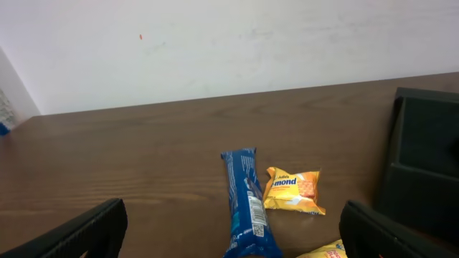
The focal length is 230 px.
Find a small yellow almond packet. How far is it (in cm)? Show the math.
Position in the image: (292, 191)
Edge pixels: (265, 188), (317, 192)
Size in pixels = √((317 − 265)² + (192 − 188)²) = 52 px
Actual size ≈ 6.2 cm
Distance = focal length × actual size / size in pixels = 230 × 6.2 / 52 = 27.4 cm
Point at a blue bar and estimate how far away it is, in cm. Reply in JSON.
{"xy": [246, 204], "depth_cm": 25.2}
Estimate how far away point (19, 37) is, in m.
0.55
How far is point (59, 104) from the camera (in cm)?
64.1
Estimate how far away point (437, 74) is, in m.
0.58
